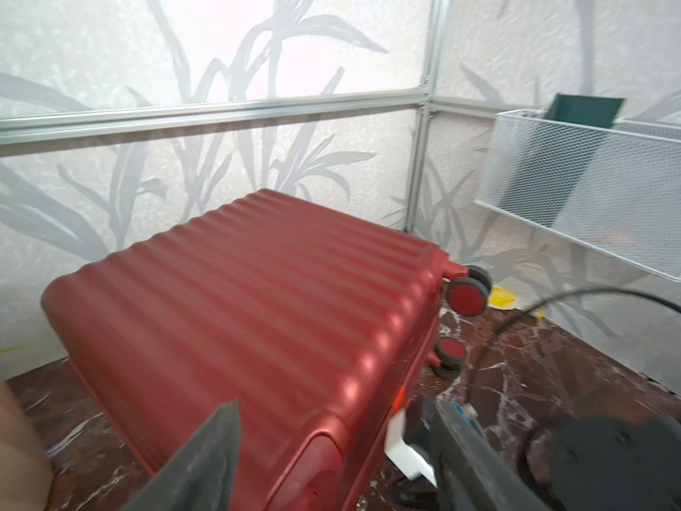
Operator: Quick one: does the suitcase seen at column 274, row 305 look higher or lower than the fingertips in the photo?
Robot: Higher.
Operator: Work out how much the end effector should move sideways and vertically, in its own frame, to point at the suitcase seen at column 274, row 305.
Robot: Left: 6.7 centimeters and down: 10.5 centimeters.
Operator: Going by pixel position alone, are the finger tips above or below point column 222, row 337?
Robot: Below.
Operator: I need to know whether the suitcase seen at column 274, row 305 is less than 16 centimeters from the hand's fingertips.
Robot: No.
